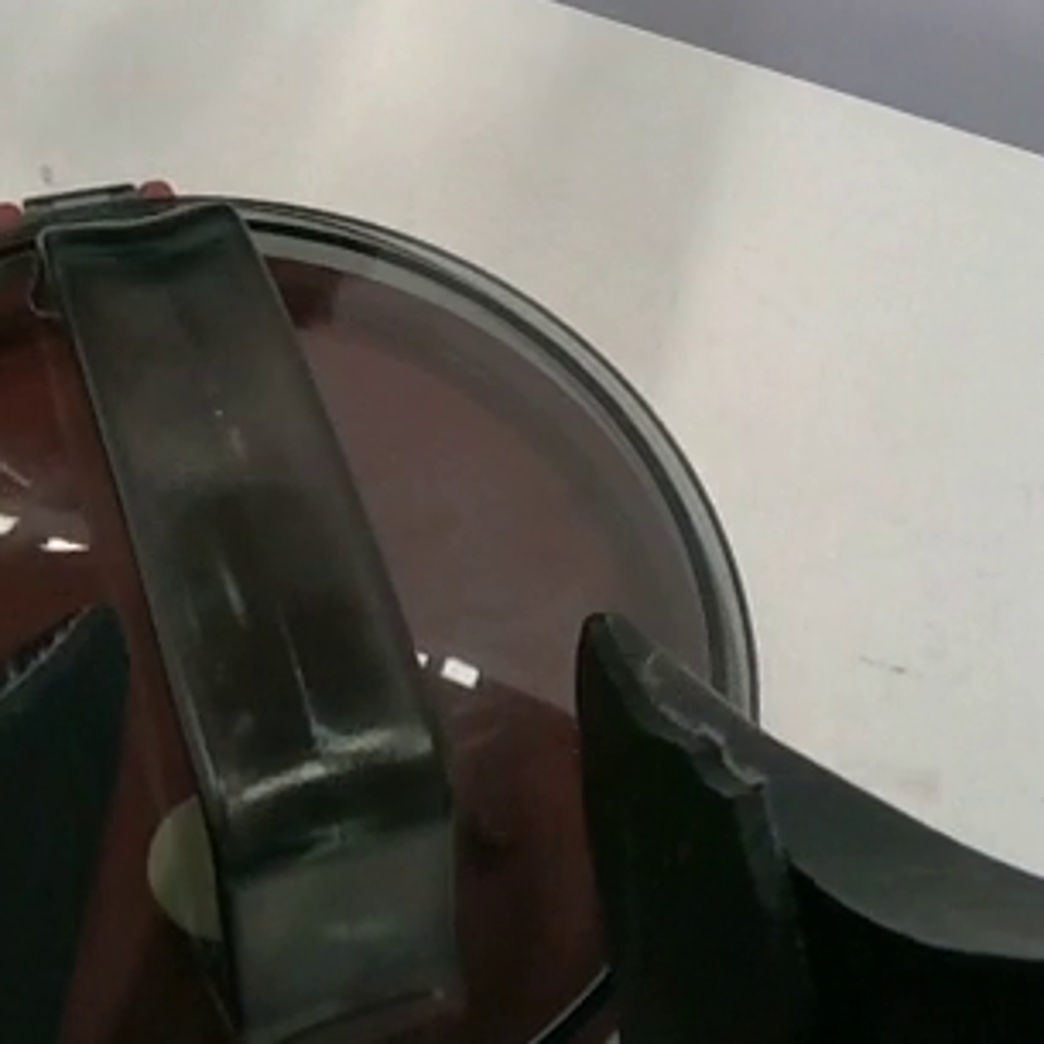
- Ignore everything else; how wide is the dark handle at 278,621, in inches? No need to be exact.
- 1 in
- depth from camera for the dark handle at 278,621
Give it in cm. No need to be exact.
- 13 cm
